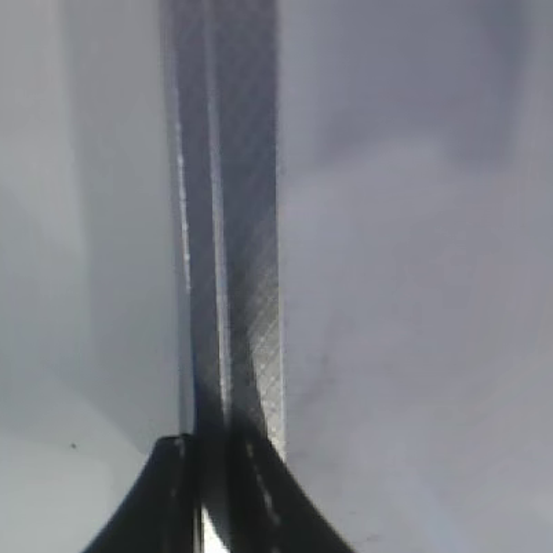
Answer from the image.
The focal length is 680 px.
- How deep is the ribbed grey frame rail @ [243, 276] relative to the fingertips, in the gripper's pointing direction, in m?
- Approximately 0.013 m.
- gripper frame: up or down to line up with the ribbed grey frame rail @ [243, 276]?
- Up.
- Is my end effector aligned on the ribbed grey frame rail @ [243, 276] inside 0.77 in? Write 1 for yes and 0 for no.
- 0
